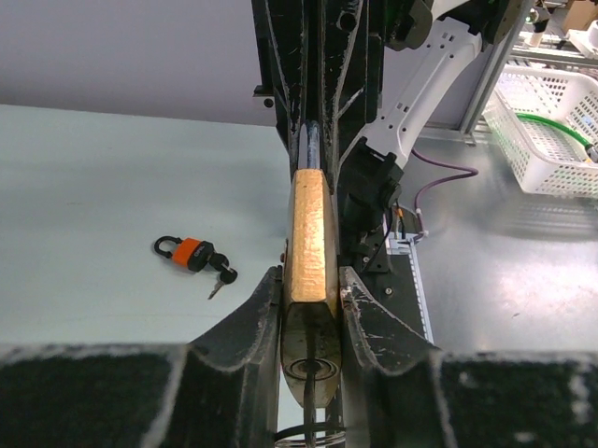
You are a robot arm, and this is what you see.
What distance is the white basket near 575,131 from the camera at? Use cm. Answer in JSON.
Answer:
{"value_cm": 85.2}
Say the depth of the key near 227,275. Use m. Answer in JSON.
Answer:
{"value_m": 0.559}
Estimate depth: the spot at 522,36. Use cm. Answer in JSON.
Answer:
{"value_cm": 114.2}
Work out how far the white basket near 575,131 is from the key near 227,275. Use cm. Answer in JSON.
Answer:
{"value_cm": 81.6}
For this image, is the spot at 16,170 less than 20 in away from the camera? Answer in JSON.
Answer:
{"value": false}
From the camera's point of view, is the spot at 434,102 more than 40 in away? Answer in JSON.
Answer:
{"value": false}
